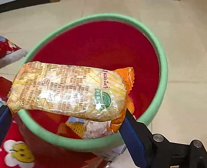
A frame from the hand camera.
Give the depth of the snack packet at x=68, y=92 relative to the camera. Measure in cm. 9.8 cm.
Give the depth of the red bin at x=163, y=70 relative to the camera. Measure in cm. 19.8 cm.
Give the depth of the point at x=133, y=14 relative to the camera. Measure in cm. 117.5 cm.
